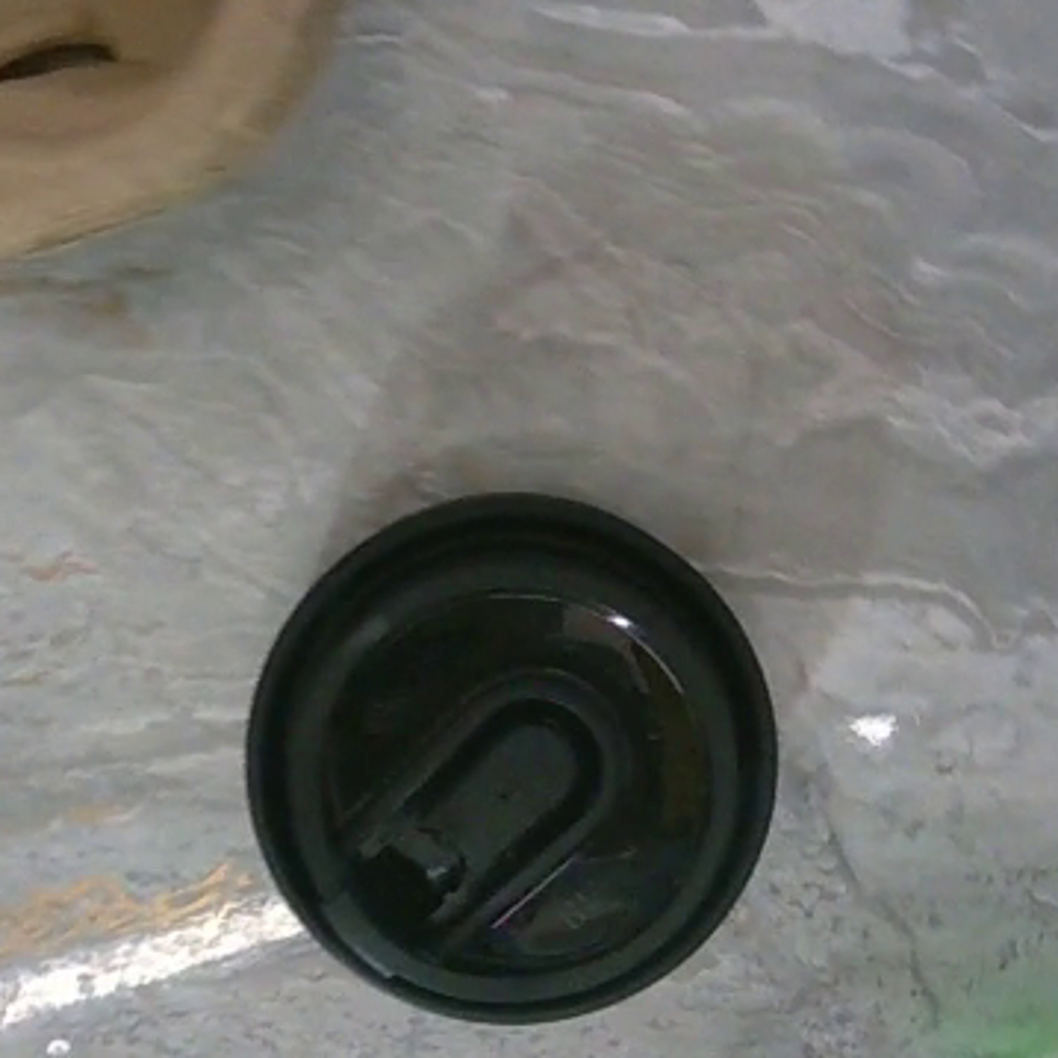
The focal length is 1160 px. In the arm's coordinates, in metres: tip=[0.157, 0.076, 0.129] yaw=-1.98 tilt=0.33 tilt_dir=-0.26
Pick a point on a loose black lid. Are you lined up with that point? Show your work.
Loose black lid: at (508, 755)
Spot straight below the gripper: (526, 727)
Error right in the picture ≈ -0.002 m
Error up in the picture ≈ -0.004 m
Picture right, in the arm's axes = (cos(yaw), sin(yaw)) = (cos(-1.98), sin(-1.98)) = (-0.398, -0.917)
Picture up, in the arm's axes = (-sin(yaw), cos(yaw)) = (0.917, -0.398)
Move = error right * picture right + error up * picture up = -0.002 * (-0.398, -0.917) + (-0.004) * (0.917, -0.398) = (-0.003, 0.003) m
New position = tip + move = (0.157, 0.076) + (-0.003, 0.003) = (0.154, 0.079) m
Distance to move = sqrt((-0.003)^2 + 0.003^2) = 0.004 m
Lined up (within 0.02 m)? 0.004 < 0.02, so yes
